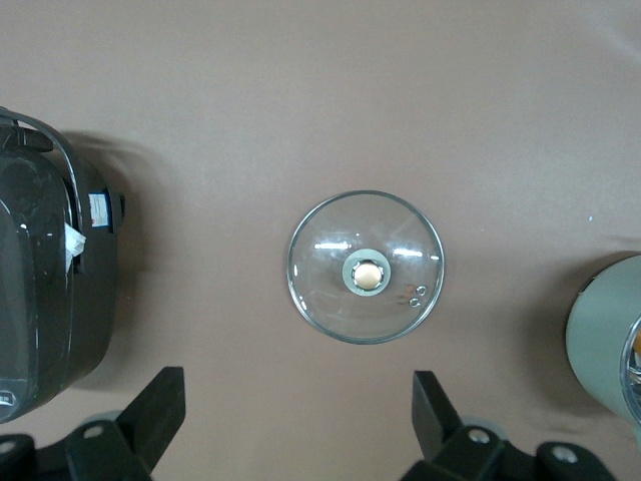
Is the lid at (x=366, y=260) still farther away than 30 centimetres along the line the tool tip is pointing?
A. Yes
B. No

A. Yes

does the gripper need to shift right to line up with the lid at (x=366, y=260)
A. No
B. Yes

B. Yes

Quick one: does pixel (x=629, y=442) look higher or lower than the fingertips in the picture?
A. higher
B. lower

B. lower

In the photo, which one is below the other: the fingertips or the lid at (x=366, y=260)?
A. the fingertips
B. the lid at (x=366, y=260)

A. the fingertips

